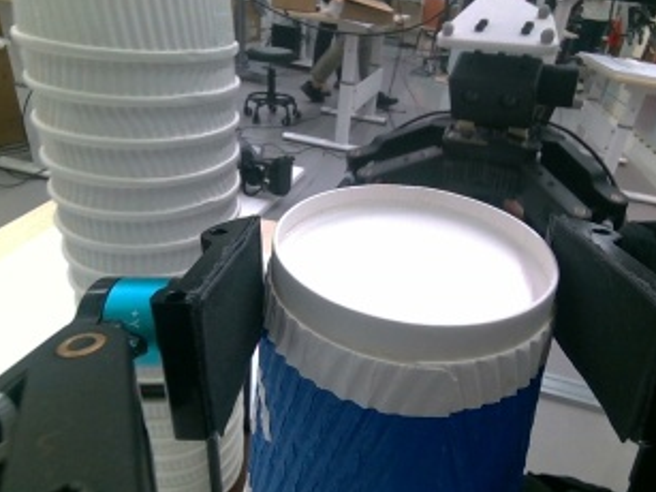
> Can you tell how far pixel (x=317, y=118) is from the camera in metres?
3.211 m
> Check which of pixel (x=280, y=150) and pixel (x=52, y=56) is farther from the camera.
pixel (x=280, y=150)
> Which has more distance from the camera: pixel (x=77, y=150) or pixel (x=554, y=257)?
pixel (x=77, y=150)
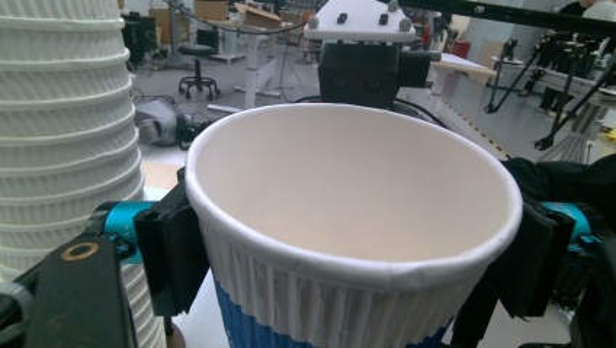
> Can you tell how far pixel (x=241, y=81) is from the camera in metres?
3.501 m
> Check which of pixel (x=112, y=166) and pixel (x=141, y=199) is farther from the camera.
pixel (x=141, y=199)
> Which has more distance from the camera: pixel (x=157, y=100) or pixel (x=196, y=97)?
pixel (x=196, y=97)
